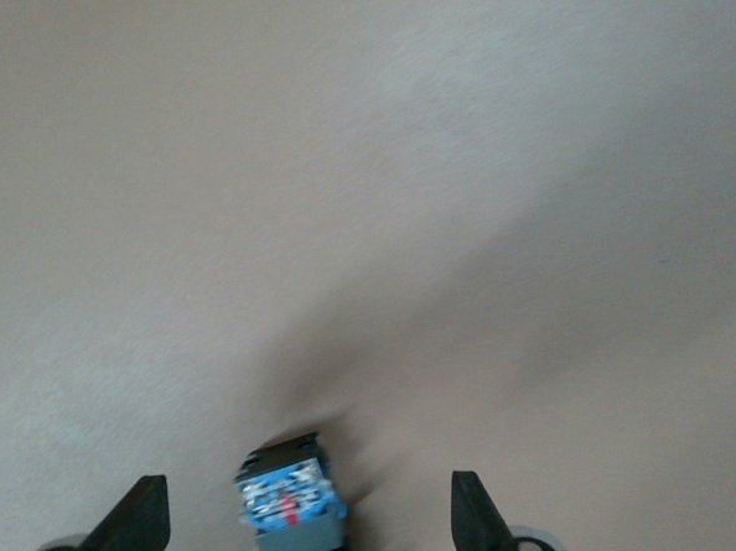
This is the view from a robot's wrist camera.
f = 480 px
The button @ (294, 502): offset from the fingertips, in the hand frame?
Answer: Left: 9 mm, down: 17 mm, forward: 20 mm
